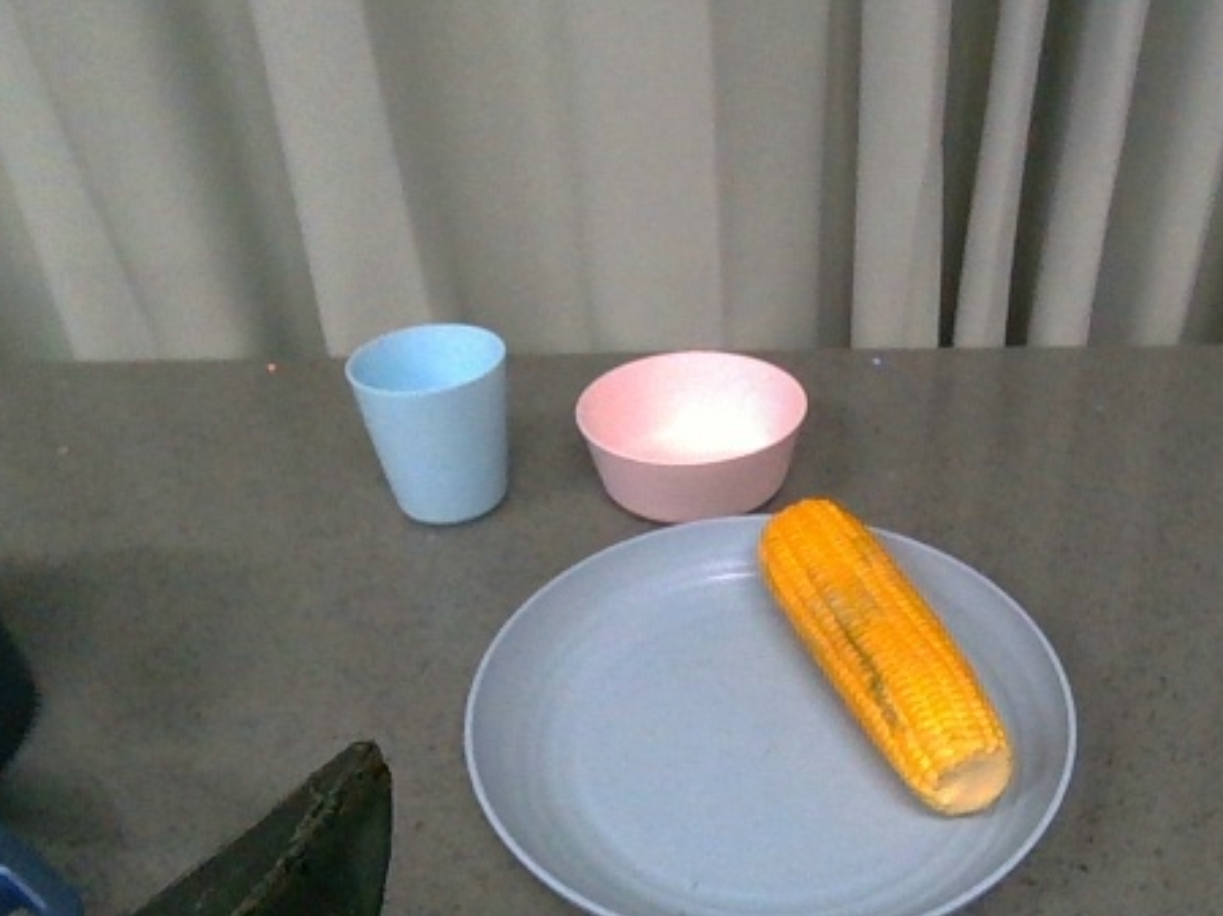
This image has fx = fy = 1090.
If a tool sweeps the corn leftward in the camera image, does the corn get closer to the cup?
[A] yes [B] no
A
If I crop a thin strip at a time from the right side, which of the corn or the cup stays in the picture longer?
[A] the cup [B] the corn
A
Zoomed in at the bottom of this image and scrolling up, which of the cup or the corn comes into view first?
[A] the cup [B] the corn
B
